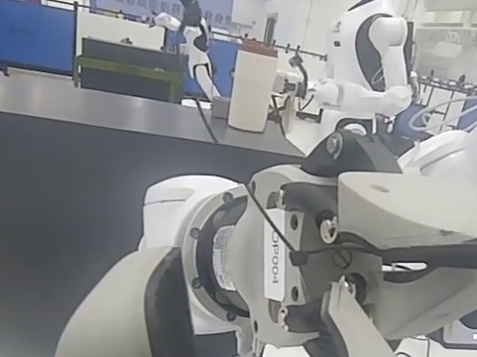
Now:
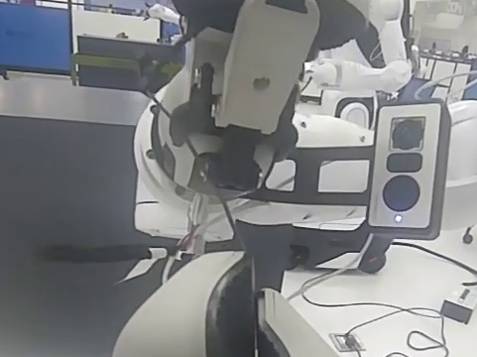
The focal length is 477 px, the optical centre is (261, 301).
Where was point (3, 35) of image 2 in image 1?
[6, 31]
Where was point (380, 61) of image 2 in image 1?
[381, 85]
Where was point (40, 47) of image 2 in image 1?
[43, 45]
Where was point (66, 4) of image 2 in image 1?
[72, 5]
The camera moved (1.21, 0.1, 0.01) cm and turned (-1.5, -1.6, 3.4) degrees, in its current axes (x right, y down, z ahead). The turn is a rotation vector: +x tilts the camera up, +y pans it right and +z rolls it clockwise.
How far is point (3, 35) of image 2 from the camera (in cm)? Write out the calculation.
In image 1: (6, 31)
Lens distortion: too large to triangulate
Estimated depth ≈ 588.6 cm
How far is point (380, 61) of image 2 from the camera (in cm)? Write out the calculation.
In image 1: (381, 85)
Lens distortion: small
Corrected for the turn = (381, 85) rotated by (1.5, 1.6, -3.4) degrees = (383, 61)
Shift in x = 383 - 380 = 3 px, too small to triangulate
Estimated depth ≈ 196.6 cm
